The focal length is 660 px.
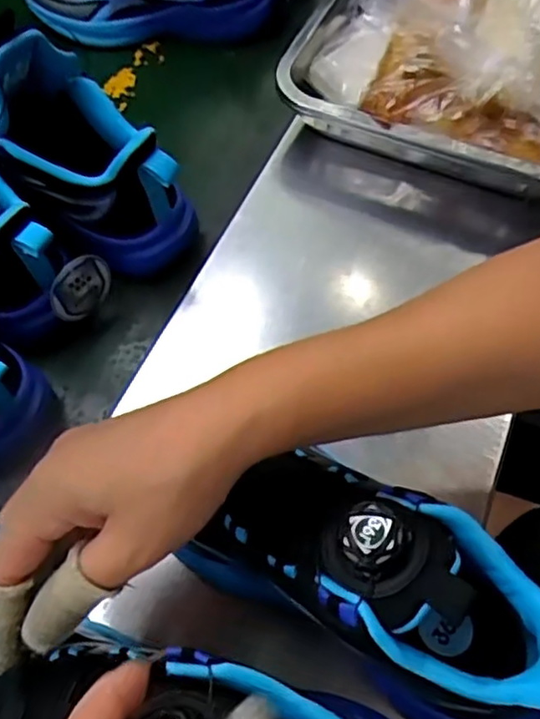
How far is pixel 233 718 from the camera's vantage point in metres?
0.226

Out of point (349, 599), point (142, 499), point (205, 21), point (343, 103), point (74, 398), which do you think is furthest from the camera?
point (205, 21)

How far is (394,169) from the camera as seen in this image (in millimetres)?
536

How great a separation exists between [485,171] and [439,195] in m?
0.060

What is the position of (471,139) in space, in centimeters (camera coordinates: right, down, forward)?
(14.5, -15.8, 46.5)

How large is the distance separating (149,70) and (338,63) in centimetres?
19.4

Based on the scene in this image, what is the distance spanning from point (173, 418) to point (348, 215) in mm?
306

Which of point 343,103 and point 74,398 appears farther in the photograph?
point 343,103

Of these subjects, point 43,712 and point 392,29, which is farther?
point 392,29

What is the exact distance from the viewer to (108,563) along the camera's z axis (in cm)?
24.8

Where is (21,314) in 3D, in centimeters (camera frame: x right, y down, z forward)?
(-16.3, -3.0, 43.3)

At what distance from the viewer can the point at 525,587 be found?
0.281 metres

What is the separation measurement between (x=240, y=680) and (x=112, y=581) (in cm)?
6.1

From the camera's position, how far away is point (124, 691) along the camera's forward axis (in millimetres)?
222

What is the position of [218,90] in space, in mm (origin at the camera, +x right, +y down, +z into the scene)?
(-49, -255, 616)

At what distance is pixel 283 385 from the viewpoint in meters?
0.249

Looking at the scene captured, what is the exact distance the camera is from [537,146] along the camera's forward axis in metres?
0.455

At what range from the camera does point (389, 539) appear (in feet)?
0.861

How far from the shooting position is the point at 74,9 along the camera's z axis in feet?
1.923

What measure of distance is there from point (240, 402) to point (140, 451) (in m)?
0.041

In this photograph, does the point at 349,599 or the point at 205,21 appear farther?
the point at 205,21

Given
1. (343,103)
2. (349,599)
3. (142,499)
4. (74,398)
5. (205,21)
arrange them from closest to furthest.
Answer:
(142,499), (349,599), (74,398), (343,103), (205,21)

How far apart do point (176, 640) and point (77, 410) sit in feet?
0.546
